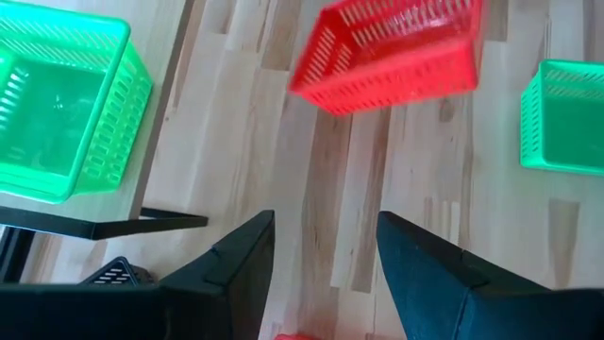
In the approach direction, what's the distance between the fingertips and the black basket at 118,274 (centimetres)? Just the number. 15.8
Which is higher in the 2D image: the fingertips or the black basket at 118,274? The fingertips.
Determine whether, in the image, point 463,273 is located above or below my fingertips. Below.
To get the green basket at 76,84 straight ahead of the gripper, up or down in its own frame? up
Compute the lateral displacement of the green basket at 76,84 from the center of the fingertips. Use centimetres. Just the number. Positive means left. 19.3
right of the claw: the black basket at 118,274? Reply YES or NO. NO.
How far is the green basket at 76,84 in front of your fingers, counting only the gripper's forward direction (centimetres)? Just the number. 15.5
